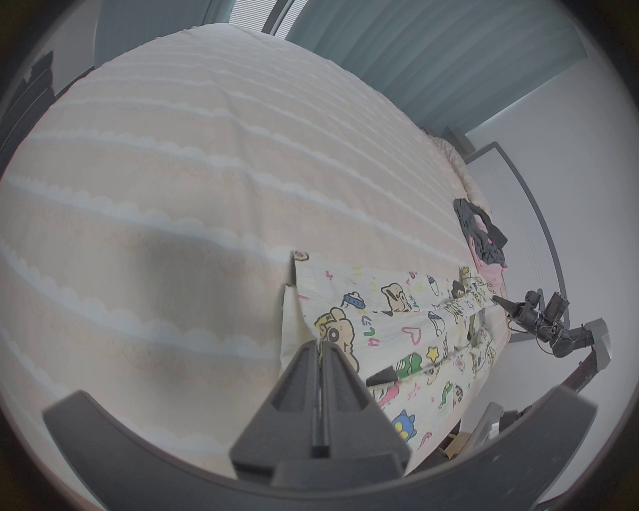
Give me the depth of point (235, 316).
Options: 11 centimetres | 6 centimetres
11 centimetres

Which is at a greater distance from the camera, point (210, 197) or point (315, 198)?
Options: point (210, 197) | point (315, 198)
point (315, 198)

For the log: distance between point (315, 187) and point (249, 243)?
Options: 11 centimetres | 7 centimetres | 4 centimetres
11 centimetres

